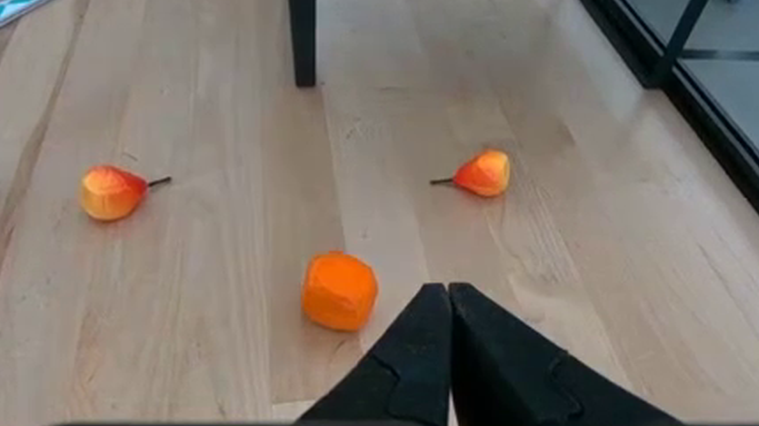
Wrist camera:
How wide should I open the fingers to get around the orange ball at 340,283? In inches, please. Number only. 1.5
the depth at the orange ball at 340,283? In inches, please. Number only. 11.3
